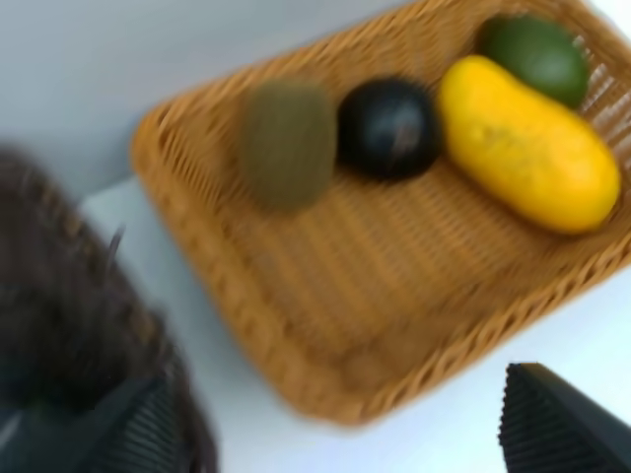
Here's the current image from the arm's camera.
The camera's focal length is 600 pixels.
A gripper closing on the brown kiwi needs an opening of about 55 millimetres.
